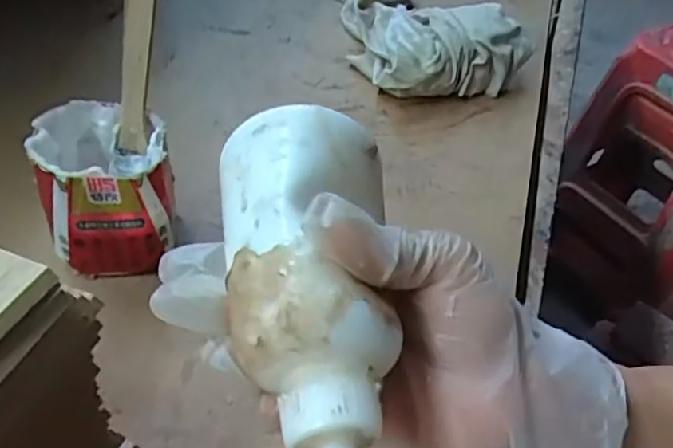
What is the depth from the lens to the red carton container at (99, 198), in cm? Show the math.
Opposite edges: (96, 100), (96, 277)
Actual span across the line of sight ≈ 10.1 cm
Span in pixels = 277 - 100 = 177 px
Focal length ≈ 630 px
Distance from the camera = focal length · actual span / span in pixels = 630 · 10.1 / 177 = 35.9 cm
